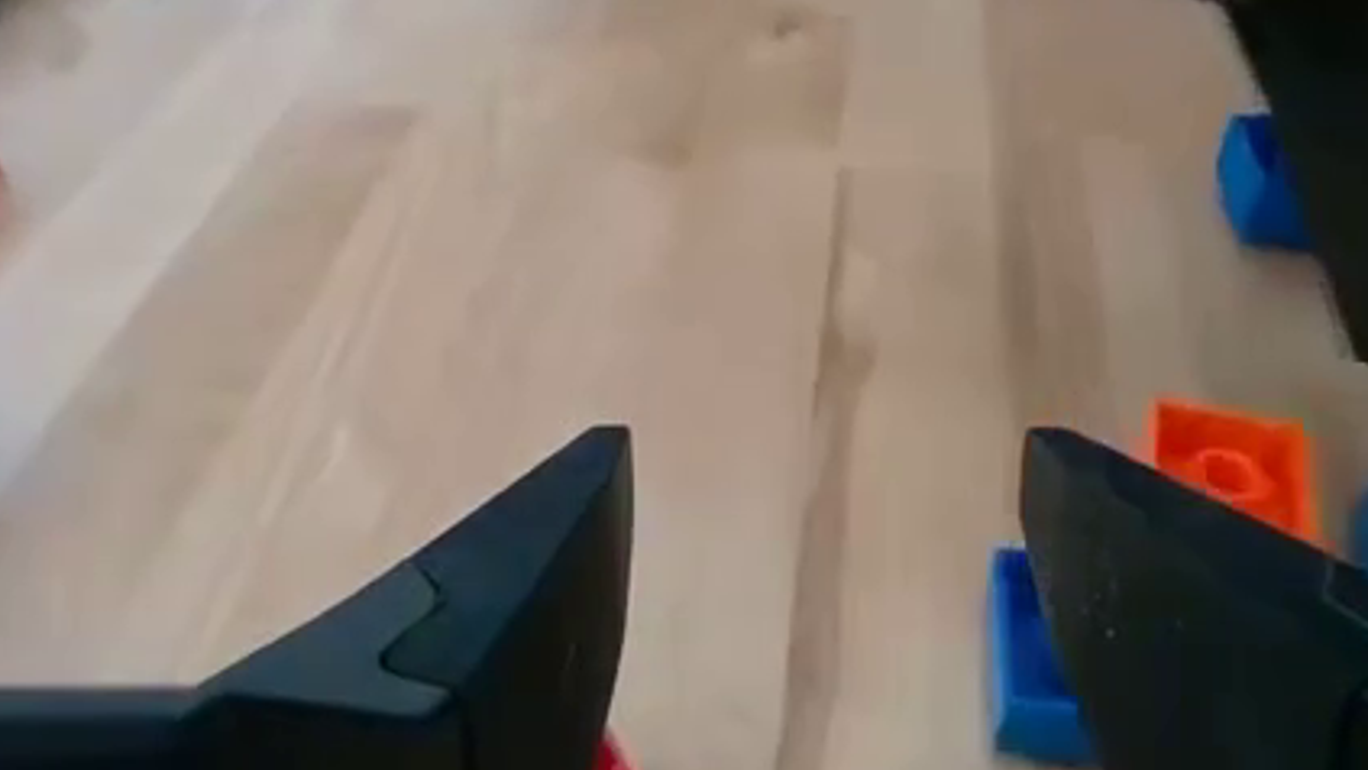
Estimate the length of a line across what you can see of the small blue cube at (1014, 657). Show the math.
Physical size ≈ 3.3 cm
Endpoints: (989, 575), (1047, 760)
Size in the image = √((1047 − 989)² + (760 − 575)²) = 194 px
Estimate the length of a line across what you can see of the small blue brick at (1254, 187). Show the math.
Physical size ≈ 3.8 cm
Endpoints: (1232, 118), (1273, 247)
Size in the image = √((1273 − 1232)² + (247 − 118)²) = 135 px
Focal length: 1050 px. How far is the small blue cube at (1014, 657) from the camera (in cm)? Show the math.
Distance = focal length × physical size / size in the image = 1050 × 3.3 / 194 = 17.9 cm
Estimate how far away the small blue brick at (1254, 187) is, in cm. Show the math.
Distance = focal length × physical size / size in the image = 1050 × 3.8 / 135 = 29.6 cm
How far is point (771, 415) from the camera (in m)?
0.25
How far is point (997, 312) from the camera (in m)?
0.28
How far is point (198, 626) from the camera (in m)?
0.22
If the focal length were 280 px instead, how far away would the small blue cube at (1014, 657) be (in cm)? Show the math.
Distance = focal length × physical size / size in the image = 280 × 3.3 / 194 = 4.8 cm
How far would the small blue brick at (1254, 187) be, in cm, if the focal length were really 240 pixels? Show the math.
Distance = focal length × physical size / size in the image = 240 × 3.8 / 135 = 6.8 cm
